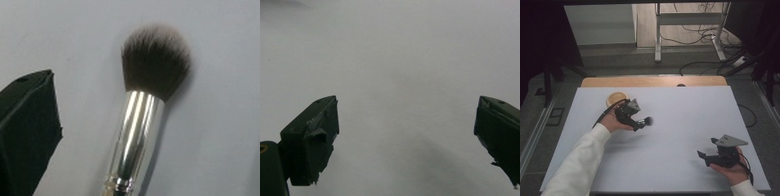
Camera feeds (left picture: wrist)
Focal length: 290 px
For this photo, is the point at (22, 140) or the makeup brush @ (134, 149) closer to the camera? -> point at (22, 140)
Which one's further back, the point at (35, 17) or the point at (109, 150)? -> point at (35, 17)
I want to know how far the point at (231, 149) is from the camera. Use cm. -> 14.2
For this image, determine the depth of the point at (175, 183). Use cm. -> 14.0
